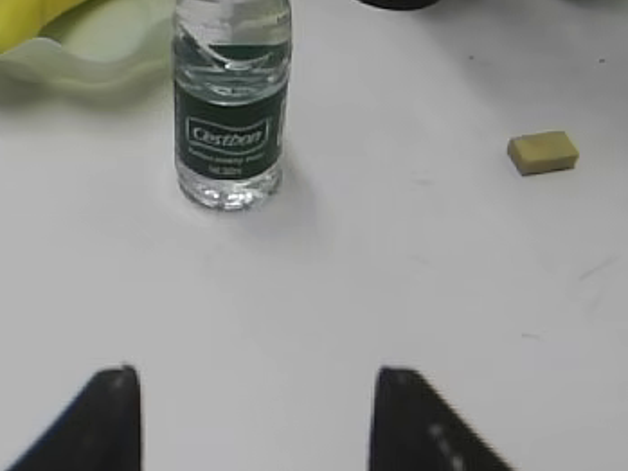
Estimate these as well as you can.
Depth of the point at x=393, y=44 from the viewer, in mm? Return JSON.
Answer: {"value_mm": 581}
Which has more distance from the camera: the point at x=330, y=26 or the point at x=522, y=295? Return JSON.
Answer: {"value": "point at x=330, y=26"}
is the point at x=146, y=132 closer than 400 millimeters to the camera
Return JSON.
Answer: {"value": false}
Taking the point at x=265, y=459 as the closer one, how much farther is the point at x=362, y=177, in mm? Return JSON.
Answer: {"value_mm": 118}
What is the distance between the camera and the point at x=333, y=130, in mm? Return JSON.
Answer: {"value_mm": 520}
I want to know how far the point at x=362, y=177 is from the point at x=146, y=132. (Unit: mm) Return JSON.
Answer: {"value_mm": 127}
